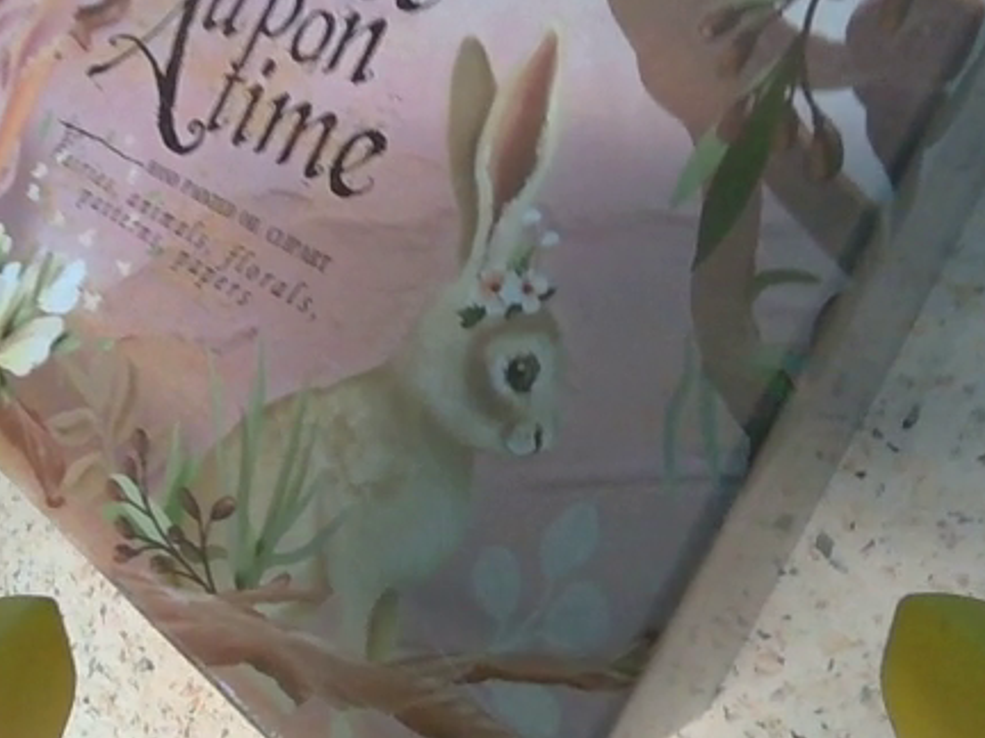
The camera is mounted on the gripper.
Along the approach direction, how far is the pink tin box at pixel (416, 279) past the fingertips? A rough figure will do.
4 cm
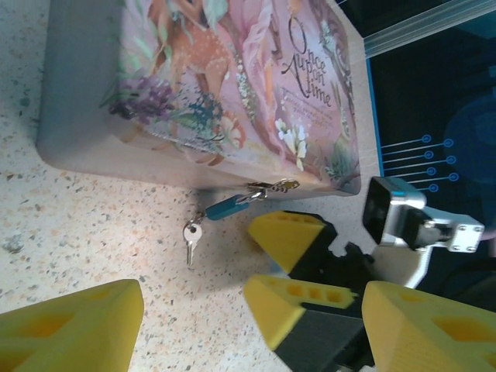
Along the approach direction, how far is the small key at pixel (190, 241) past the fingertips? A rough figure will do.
11 cm
